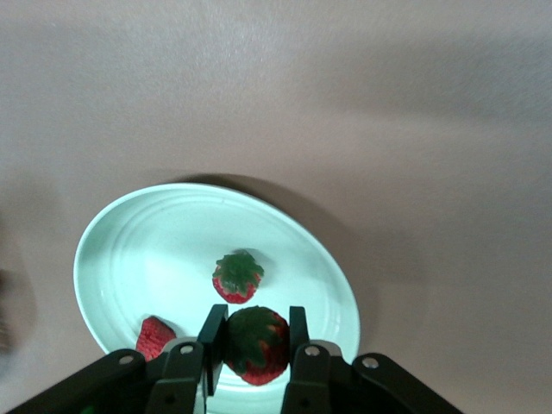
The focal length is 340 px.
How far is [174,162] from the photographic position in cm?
20.9

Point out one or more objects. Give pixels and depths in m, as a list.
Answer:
- strawberry (256,347): 0.136 m

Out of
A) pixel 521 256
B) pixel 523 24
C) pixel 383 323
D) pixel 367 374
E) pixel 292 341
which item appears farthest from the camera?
pixel 383 323

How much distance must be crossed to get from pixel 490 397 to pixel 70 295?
1.100 ft

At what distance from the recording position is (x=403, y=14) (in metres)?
0.156

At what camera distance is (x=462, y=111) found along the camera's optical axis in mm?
168

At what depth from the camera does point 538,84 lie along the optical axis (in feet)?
0.517

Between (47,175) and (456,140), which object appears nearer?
(456,140)

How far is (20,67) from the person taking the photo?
202 millimetres

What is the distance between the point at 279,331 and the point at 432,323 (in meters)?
0.133

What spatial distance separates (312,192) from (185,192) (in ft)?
0.248

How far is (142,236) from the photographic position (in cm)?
22.9

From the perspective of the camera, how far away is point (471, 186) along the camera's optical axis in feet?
0.597

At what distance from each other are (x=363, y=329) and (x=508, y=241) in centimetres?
10.7

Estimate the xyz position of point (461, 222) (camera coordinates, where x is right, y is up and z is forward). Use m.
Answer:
(0.105, -0.007, 0.191)

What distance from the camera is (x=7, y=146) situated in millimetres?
227

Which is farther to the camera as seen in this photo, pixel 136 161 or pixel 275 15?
pixel 136 161

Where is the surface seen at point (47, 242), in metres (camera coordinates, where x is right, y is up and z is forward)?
(-0.179, -0.025, 0.257)
